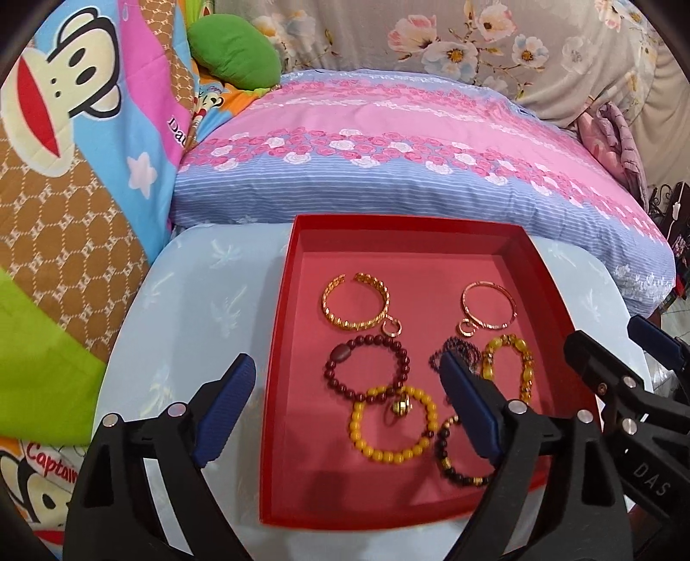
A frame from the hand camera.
how about the spot at pixel x=335, y=471, is it farther than 300mm from the camera
(Y/N)

N

Not the pixel distance, the real one: how far is the spot at pixel x=552, y=191 from the spot at pixel x=404, y=382? A rough figure will do.

Roughly 407mm

camera to the spot at pixel x=527, y=189 longer than camera to the spot at pixel x=160, y=406? (Y/N)

Y

Estimate the distance that separates the spot at pixel x=335, y=471 and the spot at pixel x=460, y=360. A rough figure will do.

Roughly 122mm

Could you estimate how far the spot at pixel x=552, y=191 is from the camera? A rough figure will do.

Roughly 329mm

Quick one: depth of the spot at pixel x=460, y=360? A rough figure will do.

Roughly 96mm

Distance, the spot at pixel x=555, y=406 to the spot at pixel x=160, y=406? A rough figure will do.

Roughly 342mm

For this image, determine the depth of the spot at pixel x=555, y=406. A rough figure will do.

Roughly 159mm

